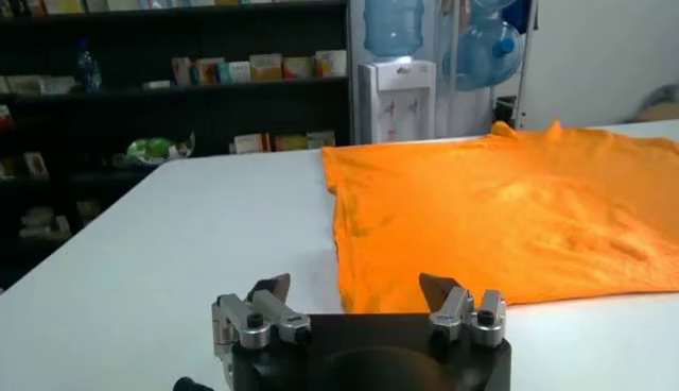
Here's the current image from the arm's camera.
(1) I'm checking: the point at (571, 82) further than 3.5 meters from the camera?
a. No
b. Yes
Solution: a
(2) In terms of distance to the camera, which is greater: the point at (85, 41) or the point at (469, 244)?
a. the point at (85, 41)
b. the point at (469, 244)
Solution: a
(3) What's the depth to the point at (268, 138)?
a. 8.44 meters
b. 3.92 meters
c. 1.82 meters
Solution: c
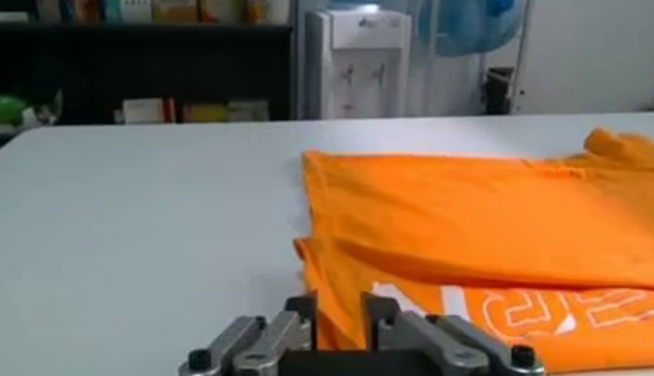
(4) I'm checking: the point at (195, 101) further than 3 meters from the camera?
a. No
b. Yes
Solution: a
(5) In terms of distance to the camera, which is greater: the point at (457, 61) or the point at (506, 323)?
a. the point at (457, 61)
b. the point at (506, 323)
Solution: a
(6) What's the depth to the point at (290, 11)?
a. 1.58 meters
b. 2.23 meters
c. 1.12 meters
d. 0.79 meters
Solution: a
